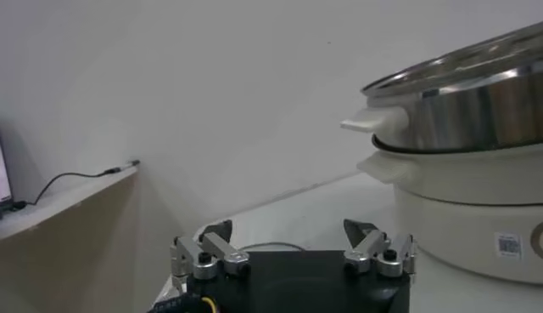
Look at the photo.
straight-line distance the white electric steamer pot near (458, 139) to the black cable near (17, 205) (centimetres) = 86.1
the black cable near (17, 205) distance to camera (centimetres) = 63.7
